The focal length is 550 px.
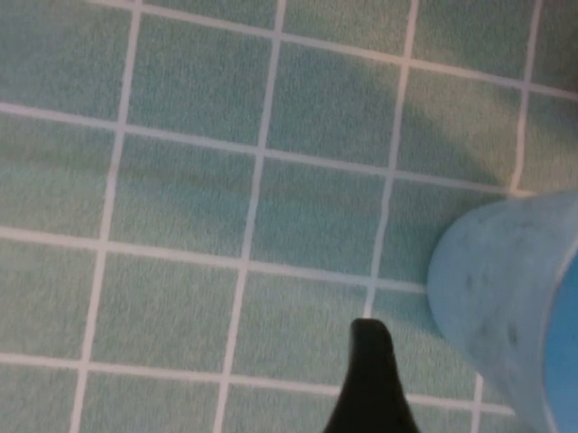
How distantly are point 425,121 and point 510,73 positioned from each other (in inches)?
1.45

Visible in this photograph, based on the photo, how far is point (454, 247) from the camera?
17.8cm

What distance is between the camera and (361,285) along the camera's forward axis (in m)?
0.196

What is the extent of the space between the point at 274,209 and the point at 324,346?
5.2 cm

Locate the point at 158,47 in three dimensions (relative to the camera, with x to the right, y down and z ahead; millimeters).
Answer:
(-45, -59, 186)

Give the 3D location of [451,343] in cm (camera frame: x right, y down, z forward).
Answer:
(5.4, 4.1, 18.6)

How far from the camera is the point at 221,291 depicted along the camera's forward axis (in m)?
0.189

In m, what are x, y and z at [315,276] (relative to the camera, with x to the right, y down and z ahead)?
(0.009, 0.019, 0.194)

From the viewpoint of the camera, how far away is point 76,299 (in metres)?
0.184

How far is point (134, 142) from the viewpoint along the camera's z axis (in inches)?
7.29

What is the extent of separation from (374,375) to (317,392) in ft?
0.366

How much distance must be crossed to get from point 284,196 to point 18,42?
101 mm

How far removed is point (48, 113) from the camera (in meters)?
0.182

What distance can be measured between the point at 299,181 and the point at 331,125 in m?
0.023

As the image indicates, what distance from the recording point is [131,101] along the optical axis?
0.607 ft

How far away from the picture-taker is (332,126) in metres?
0.194

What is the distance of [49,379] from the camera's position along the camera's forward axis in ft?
0.602

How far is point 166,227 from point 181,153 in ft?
0.084
